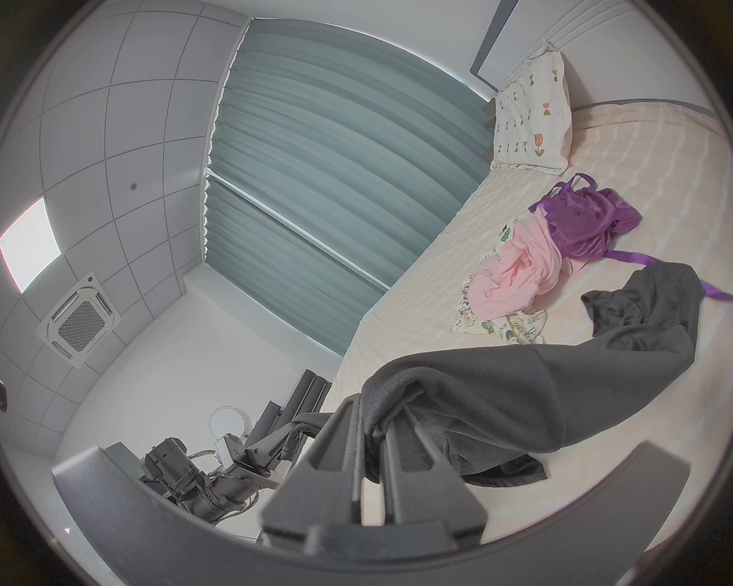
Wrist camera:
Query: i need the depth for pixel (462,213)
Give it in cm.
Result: around 104.5 cm
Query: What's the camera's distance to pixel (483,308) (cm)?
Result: around 38.9 cm
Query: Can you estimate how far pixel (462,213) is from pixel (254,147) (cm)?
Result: around 194.3 cm
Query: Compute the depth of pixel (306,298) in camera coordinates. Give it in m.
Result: around 2.489 m
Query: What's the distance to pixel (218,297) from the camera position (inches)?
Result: around 101.0 in
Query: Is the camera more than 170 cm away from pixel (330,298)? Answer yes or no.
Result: yes
